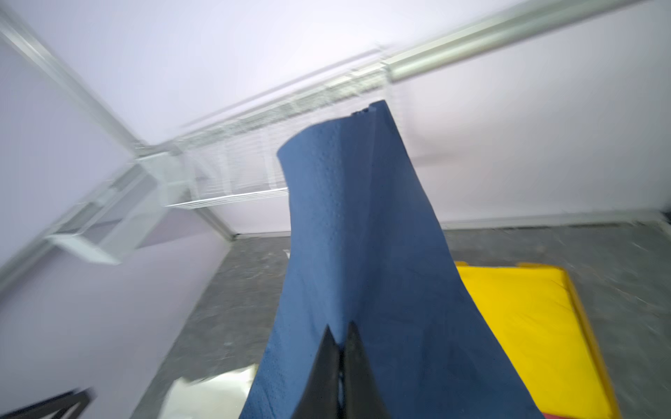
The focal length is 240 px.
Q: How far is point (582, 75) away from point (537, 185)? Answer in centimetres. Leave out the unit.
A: 20.2
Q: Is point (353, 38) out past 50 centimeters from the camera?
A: No.
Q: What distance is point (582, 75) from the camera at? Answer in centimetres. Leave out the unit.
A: 34.8
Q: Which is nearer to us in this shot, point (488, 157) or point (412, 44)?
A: point (412, 44)
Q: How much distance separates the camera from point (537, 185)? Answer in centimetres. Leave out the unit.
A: 48.1
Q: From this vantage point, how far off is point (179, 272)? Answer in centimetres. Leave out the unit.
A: 79.3
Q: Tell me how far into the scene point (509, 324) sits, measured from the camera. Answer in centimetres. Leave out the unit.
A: 38.5
